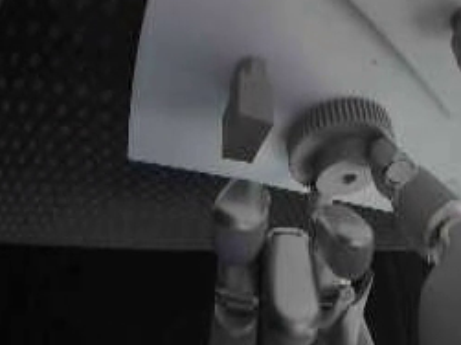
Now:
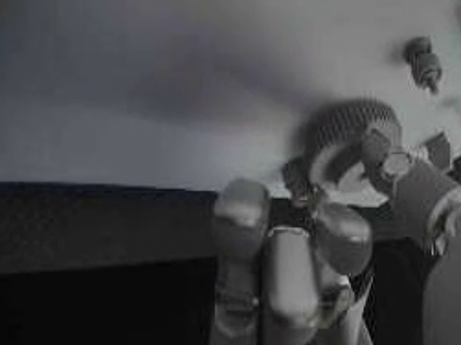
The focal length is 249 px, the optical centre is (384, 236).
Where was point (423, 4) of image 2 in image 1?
out of view
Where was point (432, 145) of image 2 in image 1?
out of view
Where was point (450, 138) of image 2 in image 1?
out of view
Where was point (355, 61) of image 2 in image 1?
out of view
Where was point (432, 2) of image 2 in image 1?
out of view
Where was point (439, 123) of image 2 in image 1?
out of view
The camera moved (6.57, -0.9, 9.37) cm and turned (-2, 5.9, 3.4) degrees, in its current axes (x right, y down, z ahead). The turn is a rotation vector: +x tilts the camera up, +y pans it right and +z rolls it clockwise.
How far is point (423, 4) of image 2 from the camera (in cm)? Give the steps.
In image 1: out of view, so can't triangulate
Estimated depth: about 8.0 cm
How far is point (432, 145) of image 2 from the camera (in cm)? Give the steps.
In image 1: out of view, so can't triangulate
Estimated depth: about 19.3 cm
